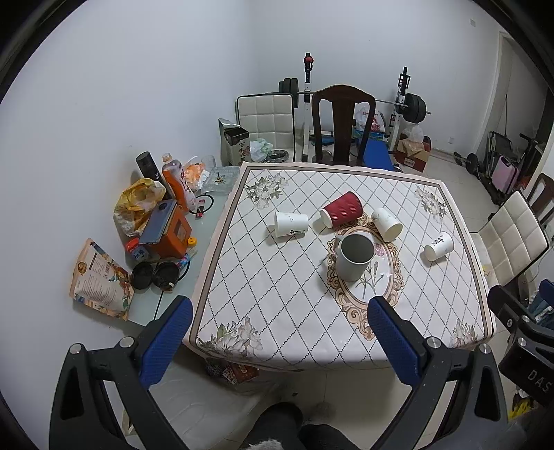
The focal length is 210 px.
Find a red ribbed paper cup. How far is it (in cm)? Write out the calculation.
Location: (341, 209)
Edge pixels: (334, 199), (349, 222)
Apparent size = sqrt((349 - 334)^2 + (222 - 199)^2) = 27 px
Physical size ≈ 7.8 cm
Distance from the camera = focal length * physical size / apparent size = 210 * 7.8 / 27 = 60.7 cm
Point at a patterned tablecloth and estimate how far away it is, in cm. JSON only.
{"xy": [277, 294], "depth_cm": 51.0}
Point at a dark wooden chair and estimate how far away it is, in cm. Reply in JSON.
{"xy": [343, 125], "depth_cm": 121.4}
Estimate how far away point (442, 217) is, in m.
0.620
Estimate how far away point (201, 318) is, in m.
0.479
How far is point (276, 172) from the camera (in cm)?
80.9
